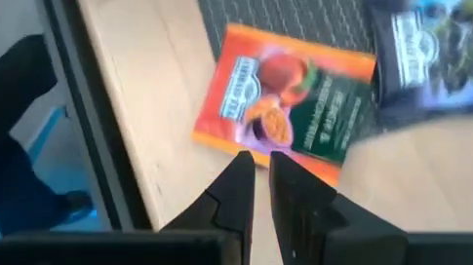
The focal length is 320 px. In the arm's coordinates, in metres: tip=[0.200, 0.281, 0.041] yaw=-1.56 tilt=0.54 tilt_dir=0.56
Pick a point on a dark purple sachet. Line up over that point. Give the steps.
Dark purple sachet: pixel (456, 40)
Spot straight below the gripper: (287, 159)
Error right in the picture: about 0.077 m
Error up in the picture: about 0.054 m
Picture right, in the arm's axes = (cos(yaw), sin(yaw)) = (cos(-1.56), sin(-1.56)) = (0.011, -1.000)
Picture up, in the arm's axes = (-sin(yaw), cos(yaw)) = (1.000, 0.011)
Move = error right * picture right + error up * picture up = 0.077 * (0.011, -1.000) + 0.054 * (1.000, 0.011) = (0.055, -0.076) m
Target = tip + move = (0.200, 0.281) + (0.055, -0.076) = (0.255, 0.205) m
Length of the move = sqrt(0.055^2 + (-0.076)^2) = 0.094 m
Already lined up (within 0.02 m)? 0.094 >= 0.02, so no
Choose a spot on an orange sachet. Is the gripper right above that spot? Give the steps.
Orange sachet: pixel (286, 103)
Spot straight below the gripper: (287, 159)
Error right in the picture: about 0.000 m
Error up in the picture: about 0.028 m
Picture right, in the arm's axes = (cos(yaw), sin(yaw)) = (cos(-1.56), sin(-1.56)) = (0.011, -1.000)
Picture up, in the arm's axes = (-sin(yaw), cos(yaw)) = (1.000, 0.011)
Move = error right * picture right + error up * picture up = 0.000 * (0.011, -1.000) + 0.028 * (1.000, 0.011) = (0.028, 0.000) m
Target = tip + move = (0.200, 0.281) + (0.028, 0.000) = (0.228, 0.281) m
Length of the move = sqrt(0.028^2 + 0.000^2) = 0.028 m
Lined up (within 0.02 m)? 0.028 >= 0.02, so no
